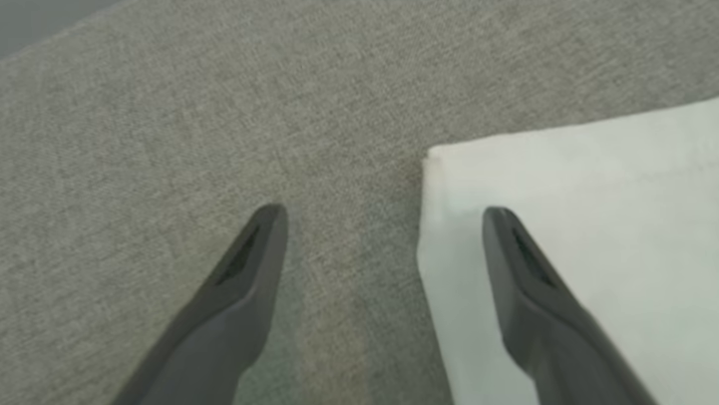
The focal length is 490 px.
Q: How far into the scene is the spot at pixel column 337, row 280, counting from the camera?
A: The spot at pixel column 337, row 280 sits about 0.112 m away.
Q: How far does the spot at pixel column 318, row 370 lie from the point of view of this shot?
A: Somewhere near 0.107 m.
Q: Need depth of the spot at pixel column 128, row 320 from the camera.
A: Looks like 0.111 m.
Q: How far does the camera sit from the spot at pixel column 676, row 354?
A: Roughly 0.106 m.
Q: Does the spot at pixel column 211, row 342 lie farther from the camera than the spot at pixel column 587, row 76?
A: no
Q: Give the depth of the spot at pixel column 603, row 105 relative to the camera.
A: Roughly 0.121 m from the viewpoint.
